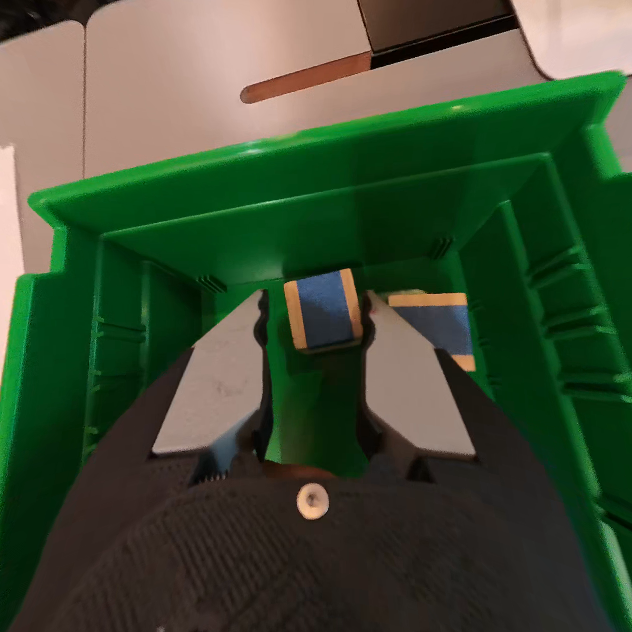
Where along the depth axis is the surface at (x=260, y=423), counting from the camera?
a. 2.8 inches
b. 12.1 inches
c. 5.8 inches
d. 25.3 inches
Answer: a
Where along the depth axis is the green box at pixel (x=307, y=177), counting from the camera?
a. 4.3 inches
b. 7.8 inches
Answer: a
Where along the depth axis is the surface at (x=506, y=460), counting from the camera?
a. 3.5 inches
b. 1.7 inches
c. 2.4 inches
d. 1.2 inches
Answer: c
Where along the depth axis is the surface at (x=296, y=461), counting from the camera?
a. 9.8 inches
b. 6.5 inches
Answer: b
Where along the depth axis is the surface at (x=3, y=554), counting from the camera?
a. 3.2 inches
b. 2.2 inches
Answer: a
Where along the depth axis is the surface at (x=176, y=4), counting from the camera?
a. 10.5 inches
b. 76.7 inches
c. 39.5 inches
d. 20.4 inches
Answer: a
